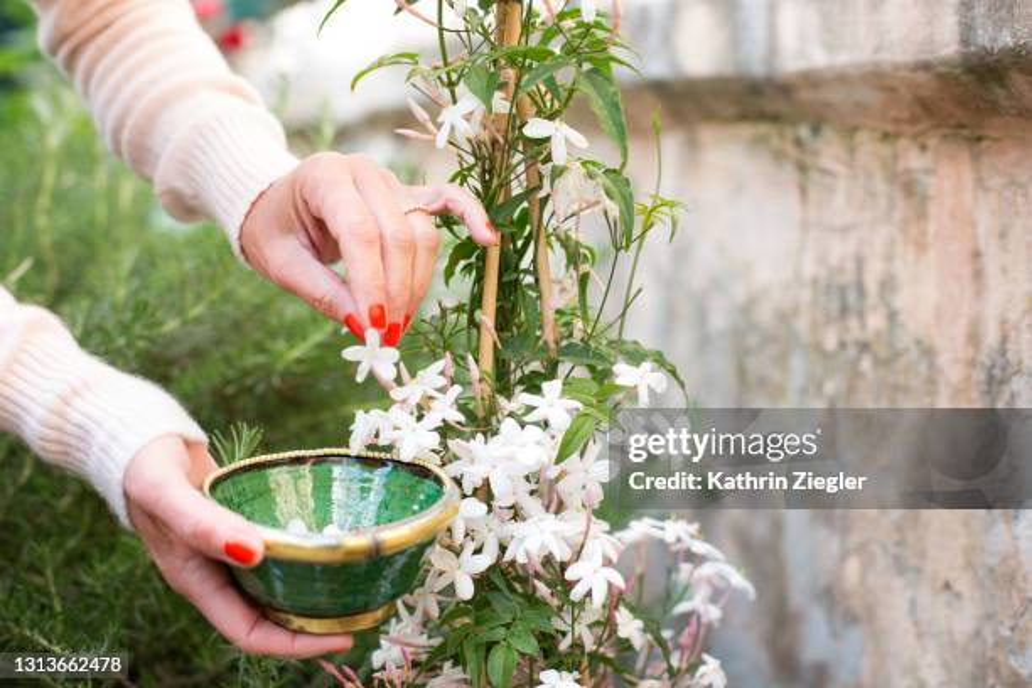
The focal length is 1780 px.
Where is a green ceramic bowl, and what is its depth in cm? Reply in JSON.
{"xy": [336, 533], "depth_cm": 87.1}
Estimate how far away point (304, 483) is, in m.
0.970
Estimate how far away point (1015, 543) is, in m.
1.113
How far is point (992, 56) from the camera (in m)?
1.070
